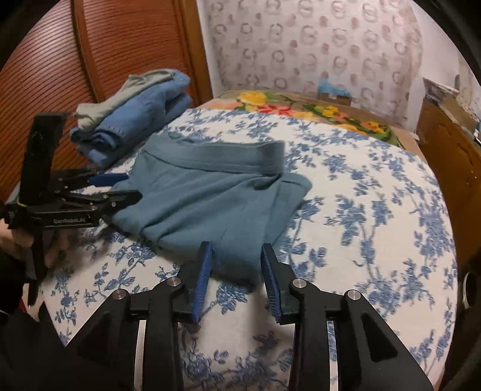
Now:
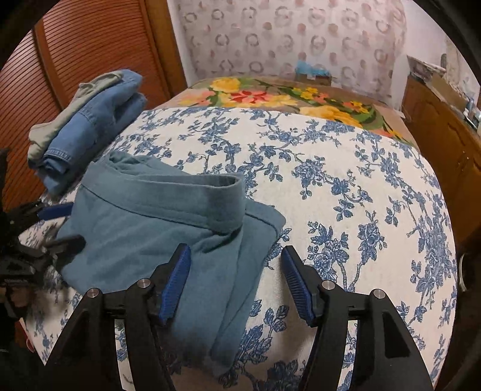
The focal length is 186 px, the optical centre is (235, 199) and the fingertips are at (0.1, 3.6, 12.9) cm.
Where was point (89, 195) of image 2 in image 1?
[150, 159]
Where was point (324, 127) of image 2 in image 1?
[345, 135]
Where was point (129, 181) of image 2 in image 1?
[191, 146]
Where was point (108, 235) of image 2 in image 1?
[166, 187]
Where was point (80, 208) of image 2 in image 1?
[139, 169]
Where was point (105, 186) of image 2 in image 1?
[167, 151]
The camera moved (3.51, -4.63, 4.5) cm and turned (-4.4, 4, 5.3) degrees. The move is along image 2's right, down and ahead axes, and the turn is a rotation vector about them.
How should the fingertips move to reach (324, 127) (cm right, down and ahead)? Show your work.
Same point in image 1: (345, 135)
Lens distortion: too large to triangulate
Estimated depth: about 21.3 cm
Right of the camera: about 11.9 cm
Down from the camera: about -9.5 cm
Offset = (right, down, depth) - fingertips = (11.9, -9.5, 21.3) - (0.1, 3.6, 12.9) = (11.8, -13.1, 8.4) cm
Between the fingers? no
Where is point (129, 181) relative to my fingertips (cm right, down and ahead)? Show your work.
Same point in image 1: (191, 146)
Lens distortion: too large to triangulate
Estimated depth: about 15.5 cm
Right of the camera: about -10.0 cm
Down from the camera: about -1.7 cm
Offset = (right, down, depth) - fingertips = (-10.0, -1.7, 15.5) - (0.1, 3.6, 12.9) = (-10.1, -5.3, 2.6) cm
Between the fingers? no
